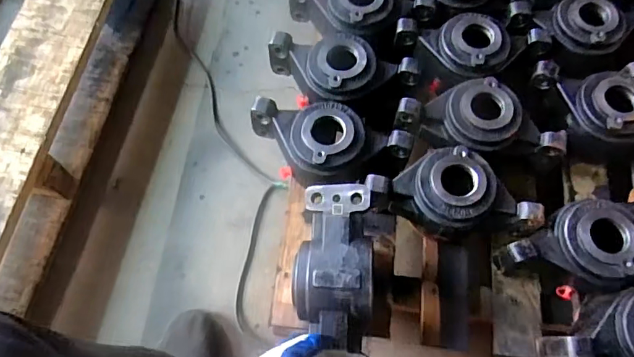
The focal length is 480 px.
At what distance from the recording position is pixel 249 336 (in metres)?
0.728

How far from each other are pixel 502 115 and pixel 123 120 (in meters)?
0.650

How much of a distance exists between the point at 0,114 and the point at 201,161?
0.316 metres

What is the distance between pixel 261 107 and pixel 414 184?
237 millimetres

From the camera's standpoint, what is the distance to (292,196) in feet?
2.315

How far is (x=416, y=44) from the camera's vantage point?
2.407ft

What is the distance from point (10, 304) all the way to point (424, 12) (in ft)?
2.577

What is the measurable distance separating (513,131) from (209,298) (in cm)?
52.0

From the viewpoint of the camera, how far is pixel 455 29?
27.82 inches

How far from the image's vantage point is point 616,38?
0.704m

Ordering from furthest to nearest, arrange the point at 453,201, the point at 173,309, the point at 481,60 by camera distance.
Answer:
the point at 173,309, the point at 481,60, the point at 453,201

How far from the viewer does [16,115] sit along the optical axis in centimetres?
74.5

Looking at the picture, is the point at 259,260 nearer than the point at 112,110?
Yes

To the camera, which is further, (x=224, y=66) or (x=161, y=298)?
(x=224, y=66)

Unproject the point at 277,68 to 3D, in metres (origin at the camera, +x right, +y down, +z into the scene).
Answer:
(-0.064, -0.177, 0.769)

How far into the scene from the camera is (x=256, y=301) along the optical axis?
75.4 cm

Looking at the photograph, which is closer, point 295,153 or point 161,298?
point 295,153

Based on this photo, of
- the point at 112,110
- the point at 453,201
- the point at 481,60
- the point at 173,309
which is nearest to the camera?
the point at 453,201

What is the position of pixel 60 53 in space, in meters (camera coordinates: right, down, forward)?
(-0.425, -0.207, 0.788)

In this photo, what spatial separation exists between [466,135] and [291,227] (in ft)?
0.905

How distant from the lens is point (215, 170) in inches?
33.04

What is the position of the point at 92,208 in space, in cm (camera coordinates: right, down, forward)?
(-38.2, 5.1, 81.2)

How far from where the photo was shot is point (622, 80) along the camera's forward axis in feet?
2.188
